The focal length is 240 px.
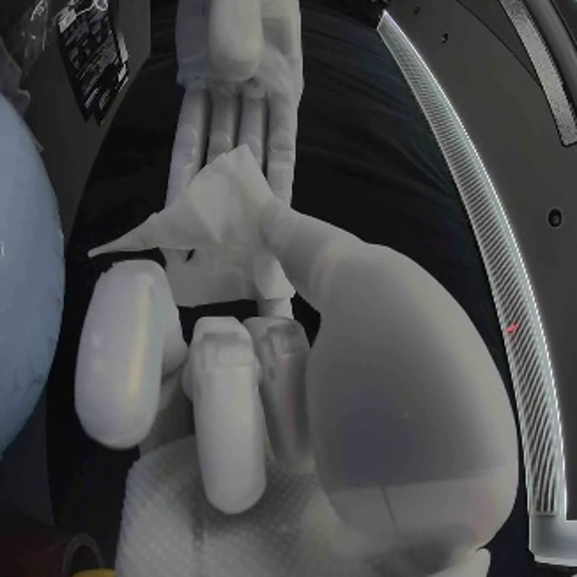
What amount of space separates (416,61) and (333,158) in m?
1.561

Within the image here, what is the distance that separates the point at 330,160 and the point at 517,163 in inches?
46.13

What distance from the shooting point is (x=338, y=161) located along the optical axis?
104.3 cm

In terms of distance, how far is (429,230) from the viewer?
1111 mm

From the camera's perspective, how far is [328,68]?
1.269m

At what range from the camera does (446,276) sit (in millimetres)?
1051

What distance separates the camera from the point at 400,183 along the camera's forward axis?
3.769 ft

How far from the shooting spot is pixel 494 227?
3.566ft

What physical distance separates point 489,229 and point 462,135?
0.605 meters

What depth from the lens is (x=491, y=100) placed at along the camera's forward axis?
3.389 feet

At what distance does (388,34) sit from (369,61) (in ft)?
2.792

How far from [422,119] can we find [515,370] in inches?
61.61

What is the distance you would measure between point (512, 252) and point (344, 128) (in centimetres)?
113.5

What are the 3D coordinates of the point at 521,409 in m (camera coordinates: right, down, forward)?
(1.263, 0.543, 0.835)

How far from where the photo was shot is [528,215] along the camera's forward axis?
2.902 feet

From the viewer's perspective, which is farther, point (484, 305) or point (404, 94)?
point (404, 94)

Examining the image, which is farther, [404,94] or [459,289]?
[404,94]

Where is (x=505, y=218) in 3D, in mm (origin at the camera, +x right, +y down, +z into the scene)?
(1284, -353, 1025)

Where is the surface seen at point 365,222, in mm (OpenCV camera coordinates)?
(333, -236, 991)

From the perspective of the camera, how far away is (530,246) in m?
0.884
